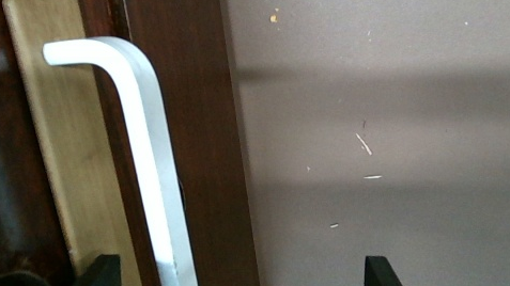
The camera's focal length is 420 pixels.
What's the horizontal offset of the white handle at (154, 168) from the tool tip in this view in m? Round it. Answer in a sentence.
The horizontal offset in the image from the tool tip to the white handle at (154, 168) is 0.03m to the left.

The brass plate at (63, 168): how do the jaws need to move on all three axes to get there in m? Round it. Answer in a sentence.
In the end effector's own frame, reaching the brass plate at (63, 168) takes a move of 0.06m to the left, 0.05m up and 0.03m back.

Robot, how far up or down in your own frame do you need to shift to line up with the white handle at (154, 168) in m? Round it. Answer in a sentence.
In the gripper's own frame, the white handle at (154, 168)'s up/down displacement from the approach line is 0.05m up.

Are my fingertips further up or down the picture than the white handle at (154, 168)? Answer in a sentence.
In the picture, the fingertips appear further down.

